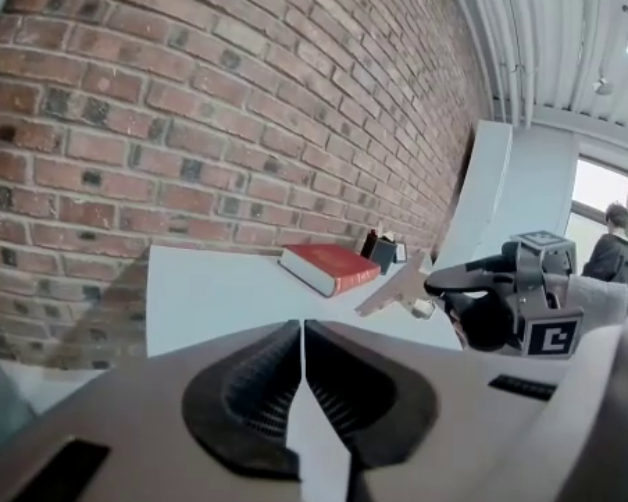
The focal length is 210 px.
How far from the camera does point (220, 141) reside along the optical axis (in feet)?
1.159

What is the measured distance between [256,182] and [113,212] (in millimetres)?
300

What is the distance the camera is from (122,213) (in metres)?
0.294

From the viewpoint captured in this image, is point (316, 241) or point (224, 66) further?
point (316, 241)

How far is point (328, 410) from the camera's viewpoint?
9.5 centimetres

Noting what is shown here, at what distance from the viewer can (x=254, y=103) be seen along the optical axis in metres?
0.358

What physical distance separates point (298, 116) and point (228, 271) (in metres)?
0.386

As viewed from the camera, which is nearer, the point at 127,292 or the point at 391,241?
the point at 127,292

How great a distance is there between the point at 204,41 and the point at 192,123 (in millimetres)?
163

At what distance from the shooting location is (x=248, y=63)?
0.307 m

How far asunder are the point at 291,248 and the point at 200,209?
0.225m

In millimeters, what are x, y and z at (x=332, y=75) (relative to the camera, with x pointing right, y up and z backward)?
(57, 451, -433)

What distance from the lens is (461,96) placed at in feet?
3.286

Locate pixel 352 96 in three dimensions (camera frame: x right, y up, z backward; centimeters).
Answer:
(11.7, 43.6, -50.0)

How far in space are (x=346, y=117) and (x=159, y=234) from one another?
56.1 cm

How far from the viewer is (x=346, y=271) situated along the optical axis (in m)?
0.485

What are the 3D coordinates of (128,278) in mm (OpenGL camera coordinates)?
(-380, -70, -345)

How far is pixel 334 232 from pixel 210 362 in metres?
0.636

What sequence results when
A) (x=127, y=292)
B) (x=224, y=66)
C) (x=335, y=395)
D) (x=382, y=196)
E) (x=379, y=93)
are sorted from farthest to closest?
(x=382, y=196) → (x=379, y=93) → (x=127, y=292) → (x=224, y=66) → (x=335, y=395)

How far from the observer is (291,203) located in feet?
1.741

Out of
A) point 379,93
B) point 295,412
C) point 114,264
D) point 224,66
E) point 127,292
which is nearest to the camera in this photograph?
point 295,412

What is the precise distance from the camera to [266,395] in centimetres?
8.1

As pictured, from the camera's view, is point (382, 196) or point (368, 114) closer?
point (368, 114)
